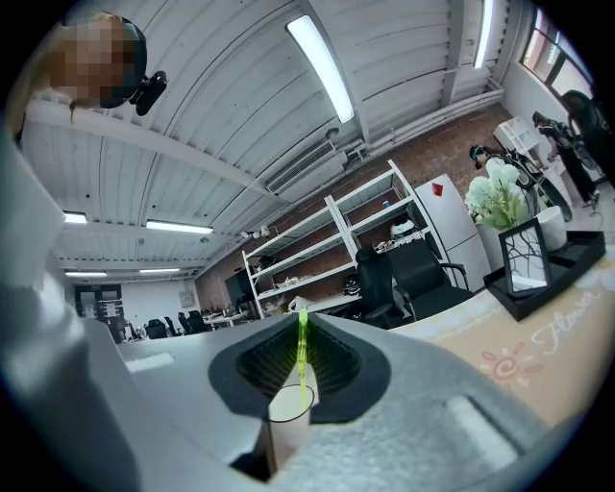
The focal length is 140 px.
**Question:** Tell me how far into the scene the surface at [249, 190] sits, measured from the camera. Measure in m. Tell me briefly.
**Answer:** 2.51 m, roughly.

**Question:** depth from camera for the surface at [300, 191]
Measure in m. Tell me briefly.
**Answer:** I'd estimate 2.59 m.

**Question:** In terms of depth, which comes first from the camera: the surface at [189, 249] or the surface at [294, 203]? Tell me briefly.
**Answer:** The surface at [294, 203], by the look of it.

**Question:** Give me the depth of the surface at [357, 221]. Measure in m. Tell me briefly.
**Answer:** The surface at [357, 221] sits about 2.37 m away.

**Question:** i need the depth for the surface at [297, 158]
Measure in m. Tell me briefly.
**Answer:** Maybe 2.19 m.

**Question:** What is the true 3D distance from the surface at [294, 203] to the surface at [217, 184], in m? Tell me briefly.
**Answer:** Just about 1.46 m.

**Question:** What distance is the surface at [217, 184] from the camera at, in m? Tell me briefly.
**Answer:** That's 2.05 m.

**Question:** Length of the straight line joining the surface at [189, 249] and the surface at [300, 191], in m? Tell me briefly.
**Answer:** approx 3.49 m

